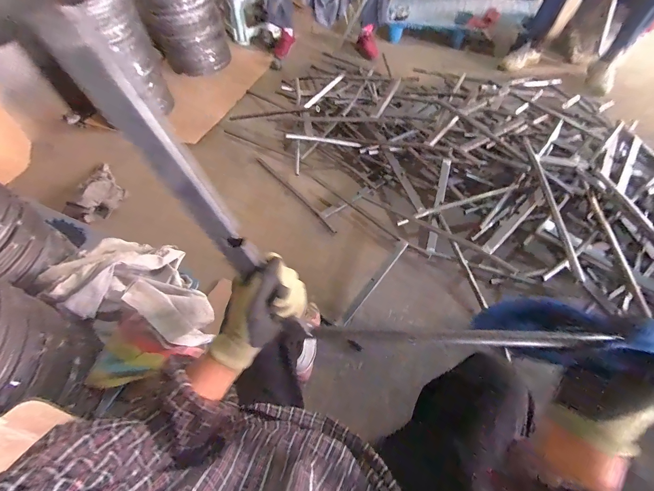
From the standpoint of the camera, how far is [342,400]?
906mm

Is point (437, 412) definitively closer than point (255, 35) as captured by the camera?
Yes

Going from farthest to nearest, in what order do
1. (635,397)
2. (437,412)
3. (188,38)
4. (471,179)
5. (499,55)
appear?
(499,55) → (188,38) → (471,179) → (437,412) → (635,397)

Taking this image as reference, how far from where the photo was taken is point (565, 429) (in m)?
0.320

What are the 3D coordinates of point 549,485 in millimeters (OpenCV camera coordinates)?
(217, 233, 291)

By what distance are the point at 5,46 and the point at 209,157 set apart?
109.8 centimetres

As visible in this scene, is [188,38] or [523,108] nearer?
[523,108]

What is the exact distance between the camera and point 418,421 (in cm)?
54.6

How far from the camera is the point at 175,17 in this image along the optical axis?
1.673 m

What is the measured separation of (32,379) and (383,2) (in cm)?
252.2

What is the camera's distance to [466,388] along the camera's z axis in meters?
0.511

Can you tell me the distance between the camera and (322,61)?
7.293 feet

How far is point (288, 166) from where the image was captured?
4.741ft

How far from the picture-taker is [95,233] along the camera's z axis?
4.104ft

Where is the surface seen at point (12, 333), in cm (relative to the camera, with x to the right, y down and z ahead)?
(-62.1, 17.5, 59.1)

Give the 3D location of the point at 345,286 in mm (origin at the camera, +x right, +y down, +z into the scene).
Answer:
(69, 150, 1099)

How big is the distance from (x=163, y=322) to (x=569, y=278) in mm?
1291

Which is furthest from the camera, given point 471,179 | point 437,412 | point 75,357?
point 471,179

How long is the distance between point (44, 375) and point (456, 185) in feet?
4.605

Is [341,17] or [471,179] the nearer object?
[471,179]

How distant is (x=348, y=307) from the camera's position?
3.318ft

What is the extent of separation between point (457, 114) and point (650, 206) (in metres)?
0.750

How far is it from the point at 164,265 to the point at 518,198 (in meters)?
1.269
